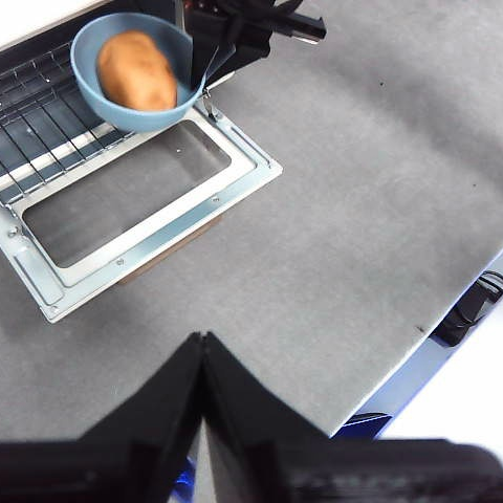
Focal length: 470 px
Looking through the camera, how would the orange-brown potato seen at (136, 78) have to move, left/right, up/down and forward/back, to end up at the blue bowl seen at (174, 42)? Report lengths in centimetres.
right: 3.3, up: 5.0, forward: 3.7

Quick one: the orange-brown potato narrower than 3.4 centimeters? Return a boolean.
false

